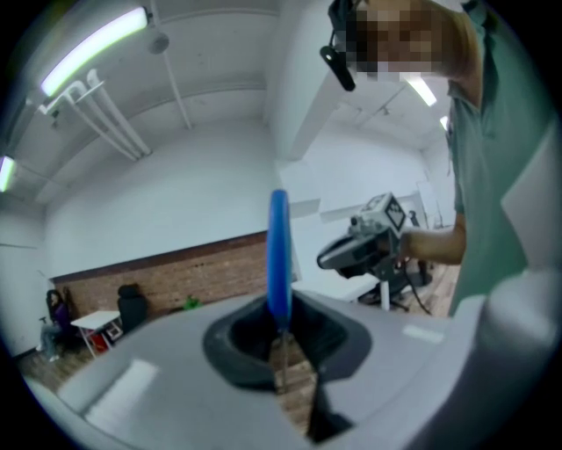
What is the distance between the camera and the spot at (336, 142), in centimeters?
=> 190.4 cm
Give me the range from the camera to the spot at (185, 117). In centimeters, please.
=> 113.9 cm
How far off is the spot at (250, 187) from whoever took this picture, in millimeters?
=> 1462 mm
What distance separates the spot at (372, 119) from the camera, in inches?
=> 79.9 in
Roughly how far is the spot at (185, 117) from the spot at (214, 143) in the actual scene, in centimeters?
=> 52.1 cm
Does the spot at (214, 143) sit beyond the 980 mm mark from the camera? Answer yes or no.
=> yes
